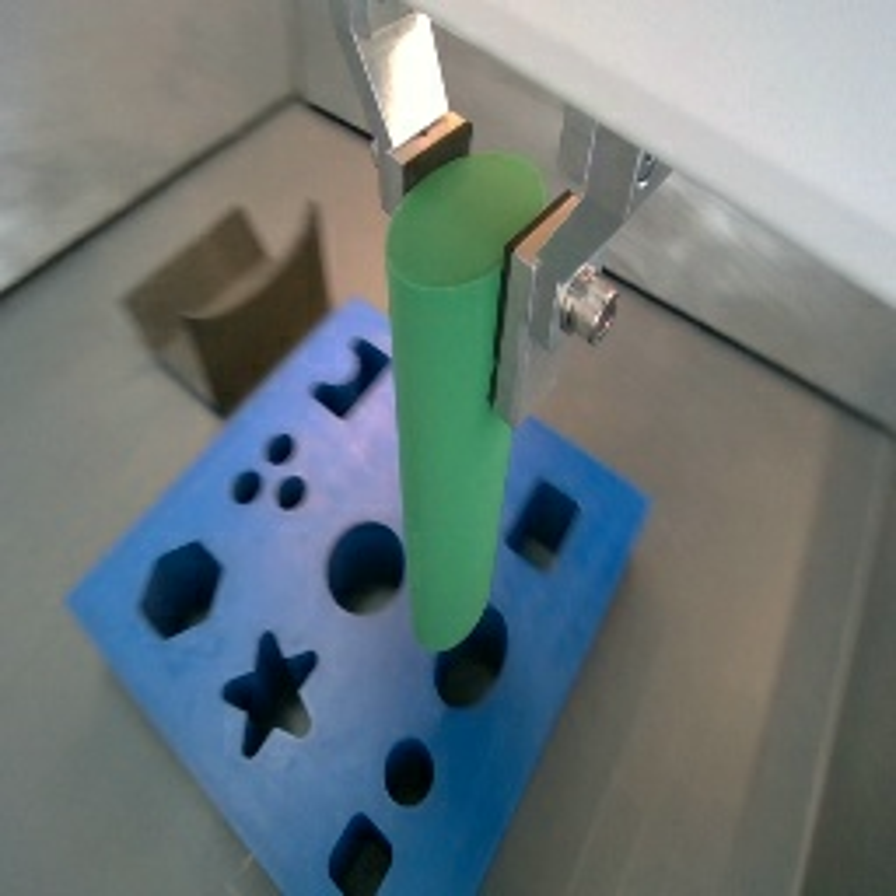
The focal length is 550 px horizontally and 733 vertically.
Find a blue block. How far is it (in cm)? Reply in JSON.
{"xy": [257, 614], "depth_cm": 27.8}
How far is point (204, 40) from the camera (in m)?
0.537
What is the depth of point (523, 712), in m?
0.256
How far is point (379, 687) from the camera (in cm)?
26.1
